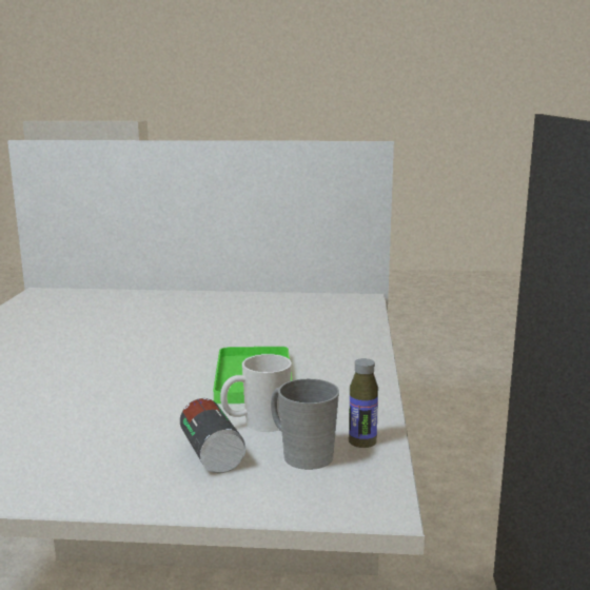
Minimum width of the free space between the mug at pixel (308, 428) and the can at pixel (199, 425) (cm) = 5.5 centimeters
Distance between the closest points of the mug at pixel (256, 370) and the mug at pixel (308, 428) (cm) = 1.8 centimeters
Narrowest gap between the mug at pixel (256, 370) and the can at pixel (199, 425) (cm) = 0.7 centimeters
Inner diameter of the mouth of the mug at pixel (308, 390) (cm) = 8.2 centimeters
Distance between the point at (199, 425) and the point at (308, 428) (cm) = 15.6 centimeters
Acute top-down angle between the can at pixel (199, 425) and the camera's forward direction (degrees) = 23 deg
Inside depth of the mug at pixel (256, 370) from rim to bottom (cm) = 9.7 centimeters
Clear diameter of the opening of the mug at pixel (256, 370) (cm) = 7.2 centimeters
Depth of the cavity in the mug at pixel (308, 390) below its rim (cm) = 10.1 centimeters
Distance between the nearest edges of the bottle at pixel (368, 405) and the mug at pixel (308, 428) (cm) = 3.2 centimeters
